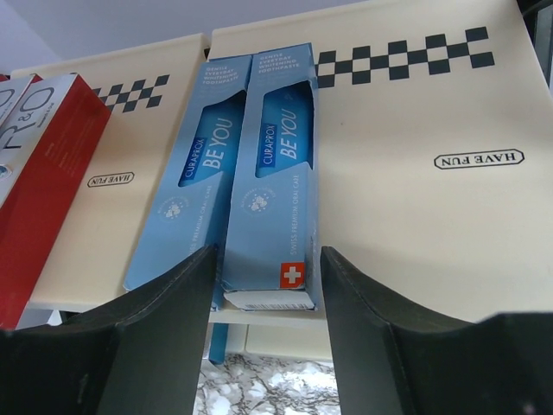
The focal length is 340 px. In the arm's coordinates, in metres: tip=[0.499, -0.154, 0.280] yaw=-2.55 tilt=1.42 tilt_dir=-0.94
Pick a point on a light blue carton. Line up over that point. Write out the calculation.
Light blue carton: at (187, 220)
Where the gripper would land: (264, 254)
Offset right in the image ≈ -0.038 m
Offset up in the image ≈ 0.019 m
Image right, in the arm's axes = (cos(yaw), sin(yaw)) = (cos(-2.55), sin(-2.55)) = (-0.830, -0.558)
Image up, in the arm's axes = (-sin(yaw), cos(yaw)) = (0.558, -0.830)
Move = offset right * image right + offset up * image up = -0.038 * (-0.830, -0.558) + 0.019 * (0.558, -0.830) = (0.042, 0.005) m
Target = tip + move = (0.499, -0.154) + (0.042, 0.005) = (0.541, -0.149) m
Distance to move = sqrt(0.042^2 + 0.005^2) = 0.042 m
Lined up to begin with (within 0.02 m)? 0.042 >= 0.02, so no
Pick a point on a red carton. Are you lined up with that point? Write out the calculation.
Red carton: at (50, 133)
Where the gripper would land: (264, 254)
Offset right in the image ≈ -0.151 m
Offset up in the image ≈ 0.101 m
Image right, in the arm's axes = (cos(yaw), sin(yaw)) = (cos(-2.55), sin(-2.55)) = (-0.830, -0.558)
Image up, in the arm's axes = (-sin(yaw), cos(yaw)) = (0.558, -0.830)
Move = offset right * image right + offset up * image up = -0.151 * (-0.830, -0.558) + 0.101 * (0.558, -0.830) = (0.182, 0.000) m
Target = tip + move = (0.499, -0.154) + (0.182, 0.000) = (0.681, -0.154) m
Distance to move = sqrt(0.182^2 + 0.000^2) = 0.182 m
Lined up (within 0.02 m)? 0.182 >= 0.02, so no
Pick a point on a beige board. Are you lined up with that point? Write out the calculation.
Beige board: at (152, 75)
Where the gripper would land: (264, 254)
Offset right in the image ≈ -0.113 m
Offset up in the image ≈ 0.192 m
Image right, in the arm's axes = (cos(yaw), sin(yaw)) = (cos(-2.55), sin(-2.55)) = (-0.830, -0.558)
Image up, in the arm's axes = (-sin(yaw), cos(yaw)) = (0.558, -0.830)
Move = offset right * image right + offset up * image up = -0.113 * (-0.830, -0.558) + 0.192 * (0.558, -0.830) = (0.201, -0.096) m
Target = tip + move = (0.499, -0.154) + (0.201, -0.096) = (0.700, -0.250) m
Distance to move = sqrt(0.201^2 + (-0.096)^2) = 0.223 m
Lined up (within 0.02 m)? 0.223 >= 0.02, so no
